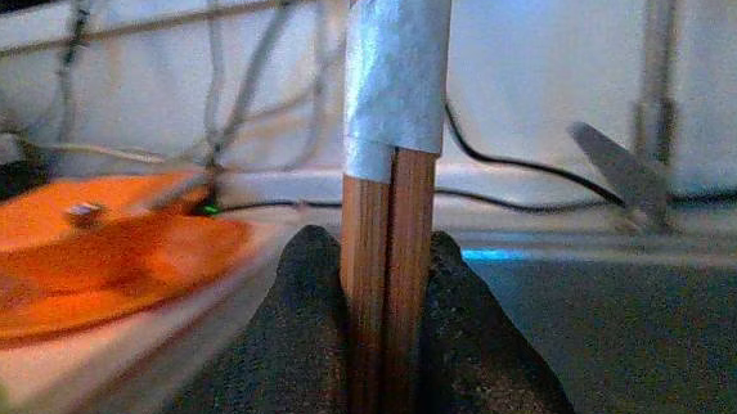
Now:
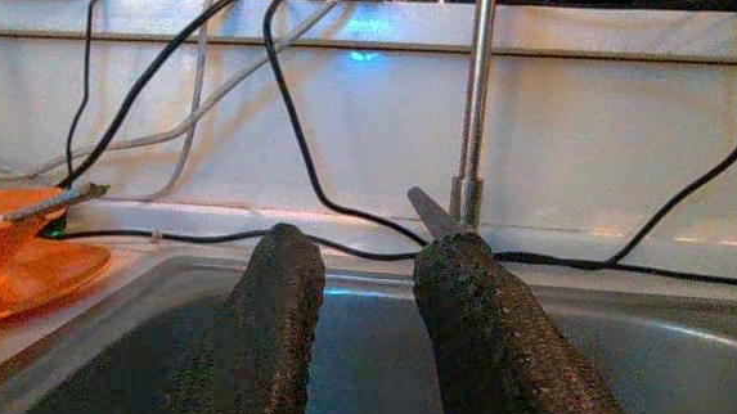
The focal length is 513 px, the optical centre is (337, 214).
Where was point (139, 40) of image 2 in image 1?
[259, 4]
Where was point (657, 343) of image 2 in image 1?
out of view
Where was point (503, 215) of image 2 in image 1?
[709, 144]
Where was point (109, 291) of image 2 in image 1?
[255, 266]
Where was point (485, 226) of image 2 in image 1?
[683, 162]
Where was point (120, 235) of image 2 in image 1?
[267, 207]
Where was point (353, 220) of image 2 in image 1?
[506, 170]
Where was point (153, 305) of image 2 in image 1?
hidden
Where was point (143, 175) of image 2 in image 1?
[282, 144]
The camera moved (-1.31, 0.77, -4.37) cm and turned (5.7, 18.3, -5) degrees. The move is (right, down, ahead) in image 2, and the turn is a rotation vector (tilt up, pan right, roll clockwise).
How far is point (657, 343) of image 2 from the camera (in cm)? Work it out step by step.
Same point in image 1: out of view, so can't triangulate
Depth by eye ~ 39.2 cm
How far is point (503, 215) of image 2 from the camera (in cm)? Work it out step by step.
Same point in image 1: (709, 144)
Lens distortion: small
With the camera's turn undone = (709, 144) rotated by (-5.7, -18.3, 5) degrees = (501, 223)
Parallax in y = 223 - 215 = 8 px, too small to triangulate
Depth by eye ~ 50.1 cm
